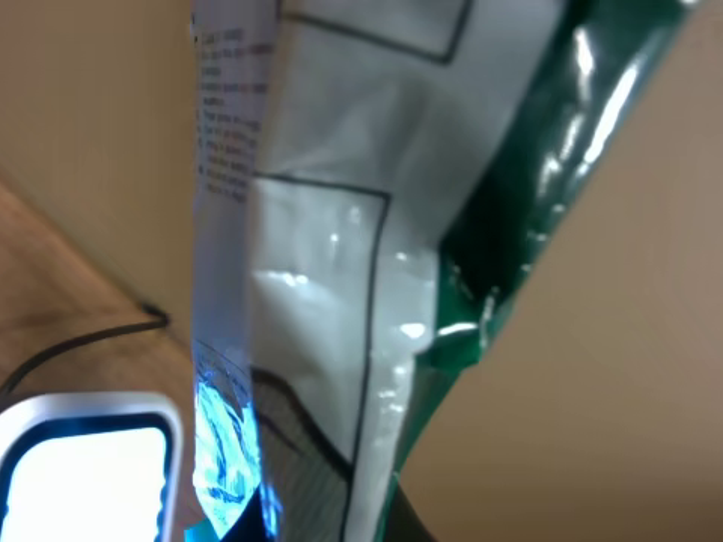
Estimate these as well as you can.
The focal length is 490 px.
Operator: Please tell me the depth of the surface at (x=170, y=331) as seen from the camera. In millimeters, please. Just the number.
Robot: 338
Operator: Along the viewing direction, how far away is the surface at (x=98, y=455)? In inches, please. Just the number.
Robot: 6.7
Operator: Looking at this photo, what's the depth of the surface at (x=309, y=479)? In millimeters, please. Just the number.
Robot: 65
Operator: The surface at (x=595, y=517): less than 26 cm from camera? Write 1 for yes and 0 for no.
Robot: 0
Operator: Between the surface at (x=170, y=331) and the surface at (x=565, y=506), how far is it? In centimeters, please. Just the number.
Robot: 39.2
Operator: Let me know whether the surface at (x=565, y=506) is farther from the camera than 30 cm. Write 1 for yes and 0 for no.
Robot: 1
